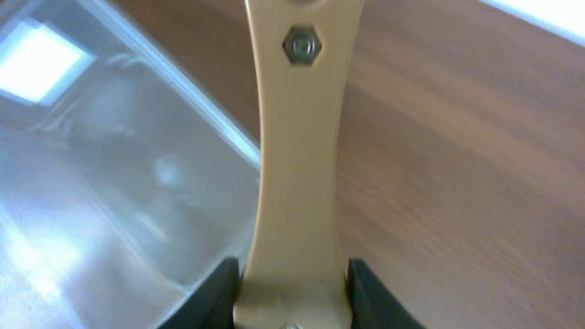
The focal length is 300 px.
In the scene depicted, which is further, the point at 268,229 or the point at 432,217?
the point at 432,217

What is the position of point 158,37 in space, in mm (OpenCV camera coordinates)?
(-165, -157, 369)

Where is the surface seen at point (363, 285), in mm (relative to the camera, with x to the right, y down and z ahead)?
(18, 30, 73)

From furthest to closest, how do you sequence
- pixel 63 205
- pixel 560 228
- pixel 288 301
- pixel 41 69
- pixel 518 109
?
pixel 41 69 → pixel 63 205 → pixel 518 109 → pixel 560 228 → pixel 288 301

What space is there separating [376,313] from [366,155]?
249 millimetres

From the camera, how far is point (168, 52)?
363mm

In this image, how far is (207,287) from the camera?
7.1cm

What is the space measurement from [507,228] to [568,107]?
0.129m

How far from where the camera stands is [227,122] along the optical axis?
33.1cm

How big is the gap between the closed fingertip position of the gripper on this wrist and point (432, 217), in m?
0.228

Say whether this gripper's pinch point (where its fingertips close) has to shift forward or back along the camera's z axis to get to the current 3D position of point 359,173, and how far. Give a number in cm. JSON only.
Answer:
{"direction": "forward", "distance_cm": 20.3}

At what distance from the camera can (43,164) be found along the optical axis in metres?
0.365

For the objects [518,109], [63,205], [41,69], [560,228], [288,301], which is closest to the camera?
[288,301]

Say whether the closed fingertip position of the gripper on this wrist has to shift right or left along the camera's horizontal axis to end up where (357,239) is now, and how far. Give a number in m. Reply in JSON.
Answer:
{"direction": "right", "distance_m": 0.066}

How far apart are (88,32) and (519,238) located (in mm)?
547

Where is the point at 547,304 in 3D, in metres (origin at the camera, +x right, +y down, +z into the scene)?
(0.219, 0.120, 0.250)

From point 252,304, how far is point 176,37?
36.7 centimetres

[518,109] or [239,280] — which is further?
[518,109]

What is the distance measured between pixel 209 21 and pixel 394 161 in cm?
27.3

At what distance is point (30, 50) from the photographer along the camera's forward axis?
40.2 centimetres

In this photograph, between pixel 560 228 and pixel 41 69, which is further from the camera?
pixel 41 69

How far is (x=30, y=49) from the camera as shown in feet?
1.321

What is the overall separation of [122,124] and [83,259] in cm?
16.0

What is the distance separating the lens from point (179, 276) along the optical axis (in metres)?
0.309

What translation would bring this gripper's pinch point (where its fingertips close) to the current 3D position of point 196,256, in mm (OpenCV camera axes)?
(-98, 63, 215)

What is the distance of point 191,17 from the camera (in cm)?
36.6

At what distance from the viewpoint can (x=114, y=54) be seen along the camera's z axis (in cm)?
37.6
